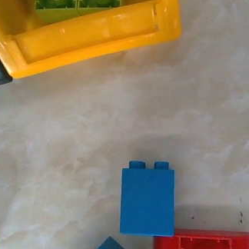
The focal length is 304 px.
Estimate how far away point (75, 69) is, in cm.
23.5
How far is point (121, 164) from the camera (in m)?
0.218
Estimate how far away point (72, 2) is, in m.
0.225
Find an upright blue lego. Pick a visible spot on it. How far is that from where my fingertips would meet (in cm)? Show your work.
Where the fingertips would meet: pixel (140, 226), depth ≈ 9.3 cm
Upright blue lego: pixel (147, 201), depth ≈ 18.0 cm
Ahead = object depth - fingertip depth = 18.0 - 9.3 = 8.7 cm
Right of the fingertips ≈ 0.5 cm
Down from the fingertips ≈ 1.8 cm
Distance = √(ahead² + right² + down²) = √(8.7² + 0.5² + 1.8²) = 8.9 cm
